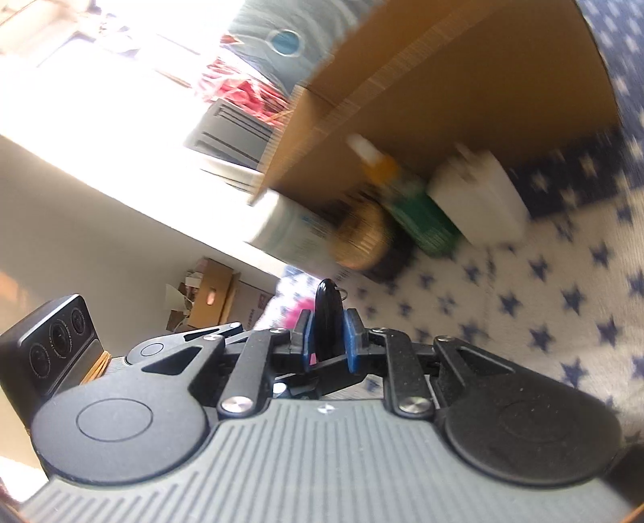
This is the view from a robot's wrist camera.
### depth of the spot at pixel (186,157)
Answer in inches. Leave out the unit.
47.5

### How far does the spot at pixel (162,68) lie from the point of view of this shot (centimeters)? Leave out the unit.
193.4

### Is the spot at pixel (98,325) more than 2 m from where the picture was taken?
No

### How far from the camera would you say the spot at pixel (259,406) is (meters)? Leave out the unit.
0.059

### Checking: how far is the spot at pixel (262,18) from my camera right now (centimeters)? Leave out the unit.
147.1

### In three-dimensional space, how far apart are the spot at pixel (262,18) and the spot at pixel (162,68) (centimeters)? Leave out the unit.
108.5

